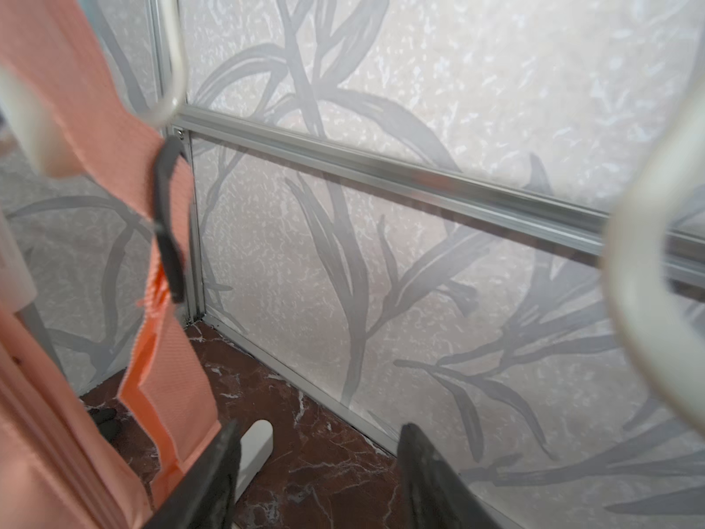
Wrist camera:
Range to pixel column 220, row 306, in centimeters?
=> 62.6
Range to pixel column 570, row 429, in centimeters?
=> 37.9
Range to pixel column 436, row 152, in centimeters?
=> 33.6
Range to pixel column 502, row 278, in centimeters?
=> 35.4
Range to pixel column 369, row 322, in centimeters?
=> 45.9
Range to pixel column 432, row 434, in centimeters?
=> 47.4
